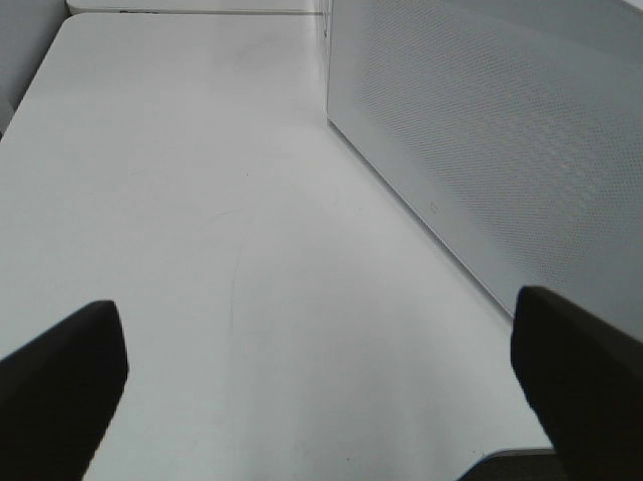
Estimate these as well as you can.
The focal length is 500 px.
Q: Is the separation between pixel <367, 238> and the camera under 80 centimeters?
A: yep
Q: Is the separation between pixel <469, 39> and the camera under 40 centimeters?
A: yep
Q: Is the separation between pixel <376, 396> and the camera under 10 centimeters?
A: nope
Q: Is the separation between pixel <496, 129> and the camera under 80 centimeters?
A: yep
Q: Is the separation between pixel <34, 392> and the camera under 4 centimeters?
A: nope
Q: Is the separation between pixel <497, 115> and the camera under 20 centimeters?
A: nope
